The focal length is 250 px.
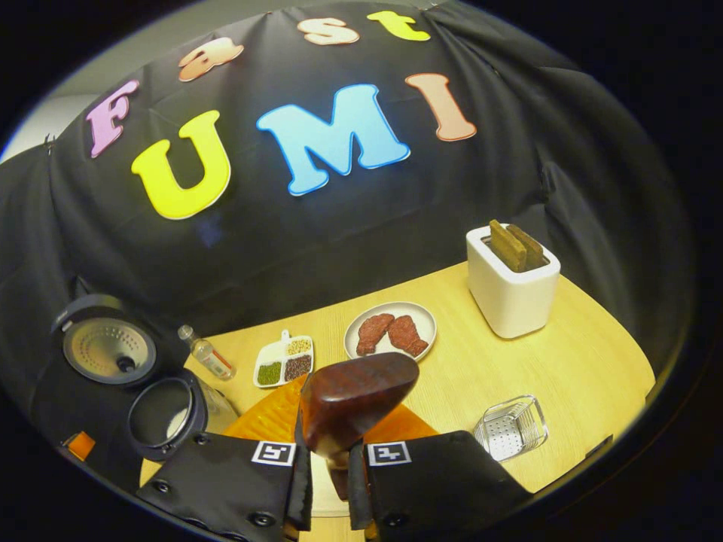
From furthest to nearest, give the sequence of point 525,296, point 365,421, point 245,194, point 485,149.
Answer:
point 485,149
point 245,194
point 525,296
point 365,421

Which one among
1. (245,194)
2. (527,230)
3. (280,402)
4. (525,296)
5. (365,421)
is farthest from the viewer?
(527,230)

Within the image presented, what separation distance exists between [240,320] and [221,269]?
208mm

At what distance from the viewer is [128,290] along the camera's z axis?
54.8 cm

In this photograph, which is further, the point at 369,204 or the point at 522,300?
the point at 369,204

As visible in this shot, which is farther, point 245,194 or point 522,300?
point 245,194

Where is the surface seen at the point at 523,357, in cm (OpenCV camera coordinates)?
(30.1, 17.2, 33.6)

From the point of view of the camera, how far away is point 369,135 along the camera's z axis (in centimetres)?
55.6

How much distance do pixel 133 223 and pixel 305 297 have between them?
0.63 m

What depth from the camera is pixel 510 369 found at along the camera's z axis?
0.33 meters

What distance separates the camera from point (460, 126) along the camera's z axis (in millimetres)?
582

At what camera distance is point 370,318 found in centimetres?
55.7

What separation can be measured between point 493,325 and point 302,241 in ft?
1.72

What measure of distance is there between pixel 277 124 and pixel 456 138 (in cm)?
52.1

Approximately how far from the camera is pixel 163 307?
0.62 meters

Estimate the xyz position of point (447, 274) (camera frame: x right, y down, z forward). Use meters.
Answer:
(0.244, 0.010, 0.649)

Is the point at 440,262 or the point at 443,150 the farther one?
the point at 440,262

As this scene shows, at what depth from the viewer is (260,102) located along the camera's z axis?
0.45m

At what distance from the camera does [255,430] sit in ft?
0.24

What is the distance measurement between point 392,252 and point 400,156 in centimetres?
31.6

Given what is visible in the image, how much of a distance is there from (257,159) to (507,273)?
0.63 meters

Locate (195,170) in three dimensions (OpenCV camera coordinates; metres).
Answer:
(-0.429, -0.313, 0.476)

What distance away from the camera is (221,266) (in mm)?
615
